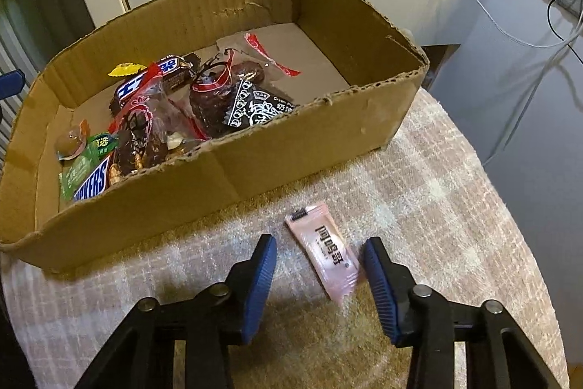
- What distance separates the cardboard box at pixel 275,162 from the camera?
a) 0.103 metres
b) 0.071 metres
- a)
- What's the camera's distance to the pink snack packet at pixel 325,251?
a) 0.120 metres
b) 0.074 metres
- a)
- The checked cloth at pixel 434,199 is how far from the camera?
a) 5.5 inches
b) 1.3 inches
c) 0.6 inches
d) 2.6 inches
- a)
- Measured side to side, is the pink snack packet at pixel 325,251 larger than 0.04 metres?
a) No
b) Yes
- a)
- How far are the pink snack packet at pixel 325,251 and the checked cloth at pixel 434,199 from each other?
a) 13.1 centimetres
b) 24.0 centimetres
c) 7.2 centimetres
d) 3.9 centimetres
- c)
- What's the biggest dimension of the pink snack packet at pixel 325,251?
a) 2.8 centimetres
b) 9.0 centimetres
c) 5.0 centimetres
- c)
